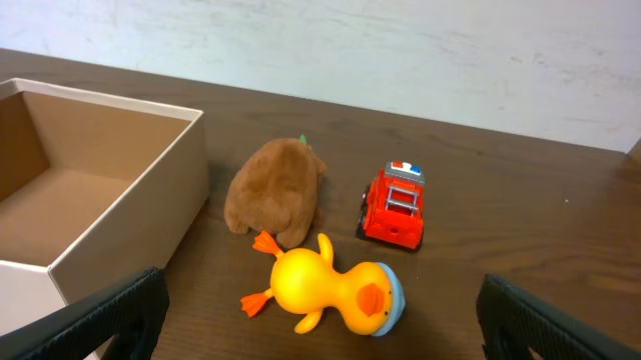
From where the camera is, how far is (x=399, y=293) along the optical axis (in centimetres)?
24.0

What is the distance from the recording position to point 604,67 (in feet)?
1.71

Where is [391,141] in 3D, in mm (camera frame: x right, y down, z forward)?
(116, -58, 511)

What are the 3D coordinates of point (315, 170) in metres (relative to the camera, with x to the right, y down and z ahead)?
(-0.002, -0.008, 0.322)

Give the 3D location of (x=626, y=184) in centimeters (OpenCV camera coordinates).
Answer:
(48.0, 0.9, 50.0)

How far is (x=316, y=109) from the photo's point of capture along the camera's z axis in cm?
57.2

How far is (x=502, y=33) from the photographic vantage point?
50.5cm

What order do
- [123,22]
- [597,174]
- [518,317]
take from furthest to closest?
[123,22], [597,174], [518,317]

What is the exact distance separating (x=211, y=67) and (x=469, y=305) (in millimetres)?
544

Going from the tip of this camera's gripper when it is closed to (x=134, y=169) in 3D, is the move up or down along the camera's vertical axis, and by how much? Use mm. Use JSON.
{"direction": "up", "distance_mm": 45}

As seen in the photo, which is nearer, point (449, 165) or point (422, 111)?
point (449, 165)

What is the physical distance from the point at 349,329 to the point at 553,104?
0.56m

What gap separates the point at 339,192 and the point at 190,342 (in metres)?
0.22

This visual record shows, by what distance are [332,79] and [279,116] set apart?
12.4cm

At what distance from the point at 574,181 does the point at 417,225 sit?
0.36 m

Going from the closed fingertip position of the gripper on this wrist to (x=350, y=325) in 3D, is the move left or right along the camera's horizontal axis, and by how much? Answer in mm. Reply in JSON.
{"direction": "right", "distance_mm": 23}

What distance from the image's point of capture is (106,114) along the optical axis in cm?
31.9

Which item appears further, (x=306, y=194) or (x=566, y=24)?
(x=566, y=24)

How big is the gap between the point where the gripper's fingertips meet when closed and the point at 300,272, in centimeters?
14.8

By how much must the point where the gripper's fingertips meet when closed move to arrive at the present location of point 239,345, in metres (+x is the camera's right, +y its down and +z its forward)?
(-0.056, 0.086, 0.139)

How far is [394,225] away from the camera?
11.76 inches

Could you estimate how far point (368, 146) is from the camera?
49.0 centimetres

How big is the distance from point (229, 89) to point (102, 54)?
0.25 metres

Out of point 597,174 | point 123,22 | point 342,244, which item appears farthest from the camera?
point 123,22

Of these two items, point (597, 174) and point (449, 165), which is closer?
point (449, 165)

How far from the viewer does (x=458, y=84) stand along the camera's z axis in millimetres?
560

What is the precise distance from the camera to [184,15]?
0.54 meters
